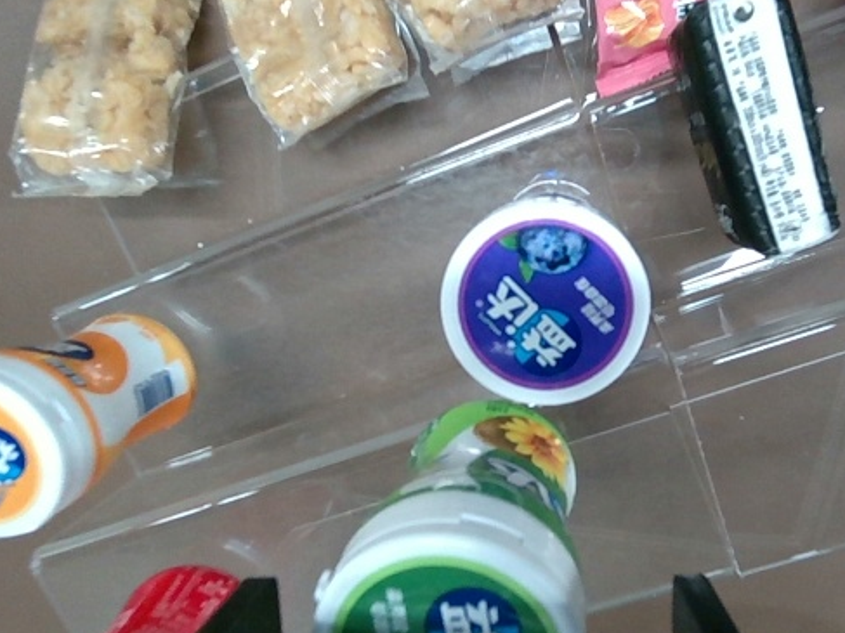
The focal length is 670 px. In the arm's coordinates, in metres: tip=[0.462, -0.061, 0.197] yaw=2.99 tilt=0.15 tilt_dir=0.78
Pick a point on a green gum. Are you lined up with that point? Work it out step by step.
Green gum: pixel (455, 623)
Going straight down, the gripper lands at: (482, 582)
Gap right in the image ~ -0.001 m
Gap up in the image ~ 0.007 m, ignoring height (the point only appears below the landing spot because of the viewpoint)
Image right, in the arm's axes = (cos(yaw), sin(yaw)) = (cos(2.99), sin(2.99)) = (-0.989, 0.151)
Image up, in the arm's axes = (-sin(yaw), cos(yaw)) = (-0.151, -0.989)
Move = gap right * image right + gap up * image up = -0.001 * (-0.989, 0.151) + 0.007 * (-0.151, -0.989) = (0.000, -0.007) m
New position = tip + move = (0.462, -0.061) + (0.000, -0.007) = (0.462, -0.068) m
Length of the move = sqrt(0.000**2 + (-0.007)**2) = 0.007 m
Lined up (within 0.02 m)? 0.007 < 0.02, so yes
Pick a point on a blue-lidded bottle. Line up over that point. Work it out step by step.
Blue-lidded bottle: pixel (547, 300)
Going straight down, the gripper lands at: (482, 582)
Gap right in the image ~ 0.013 m
Gap up in the image ~ 0.060 m
Image right, in the arm's axes = (cos(yaw), sin(yaw)) = (cos(2.99), sin(2.99)) = (-0.989, 0.151)
Image up, in the arm's axes = (-sin(yaw), cos(yaw)) = (-0.151, -0.989)
Move = gap right * image right + gap up * image up = 0.013 * (-0.989, 0.151) + 0.060 * (-0.151, -0.989) = (-0.022, -0.057) m
New position = tip + move = (0.462, -0.061) + (-0.022, -0.057) = (0.440, -0.118) m
Length of the move = sqrt((-0.022)**2 + (-0.057)**2) = 0.061 m
Lined up already (within 0.02 m)? 0.061 >= 0.02, so no
